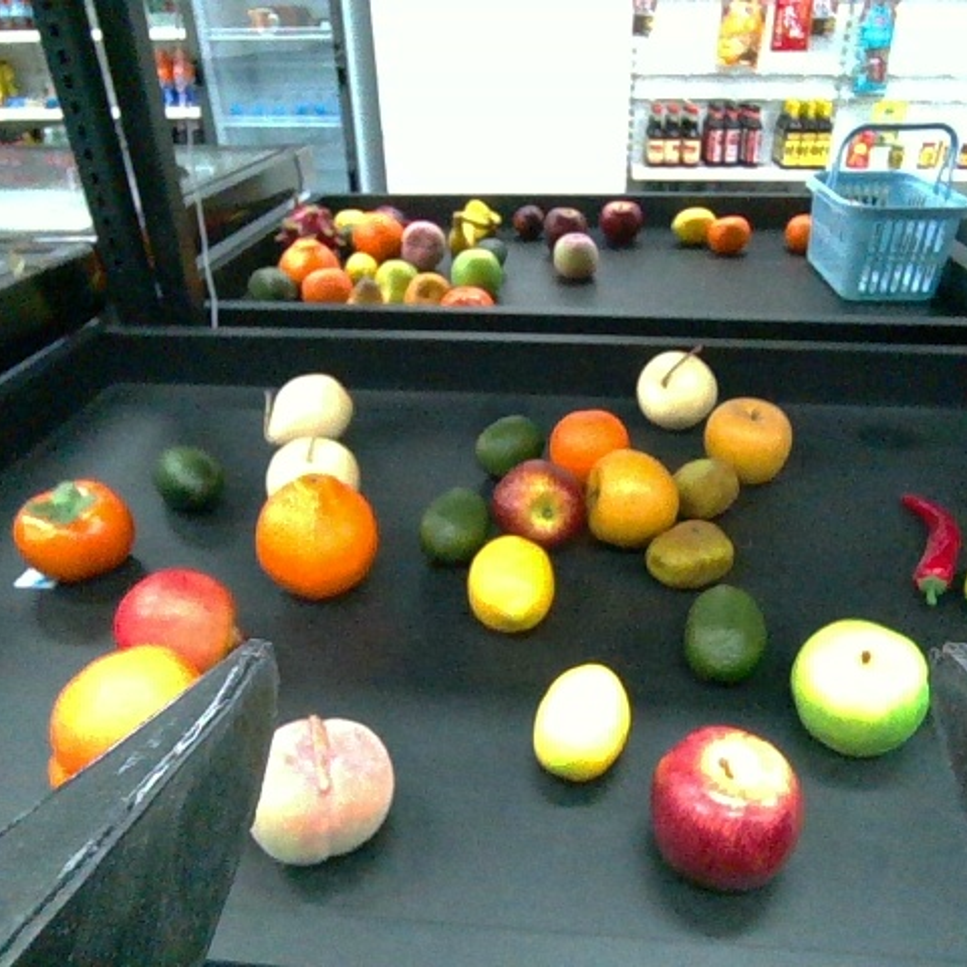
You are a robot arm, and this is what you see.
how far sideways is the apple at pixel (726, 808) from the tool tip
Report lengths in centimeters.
From here, 9.3 cm to the right.
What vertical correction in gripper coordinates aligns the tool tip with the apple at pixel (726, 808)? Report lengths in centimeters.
Move 28.4 cm down.
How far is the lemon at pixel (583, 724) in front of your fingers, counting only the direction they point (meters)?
The lemon at pixel (583, 724) is 0.289 m ahead.
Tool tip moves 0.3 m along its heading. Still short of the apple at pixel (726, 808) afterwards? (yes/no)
no
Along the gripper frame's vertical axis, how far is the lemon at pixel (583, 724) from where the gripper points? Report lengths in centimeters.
Go 30.9 cm down.
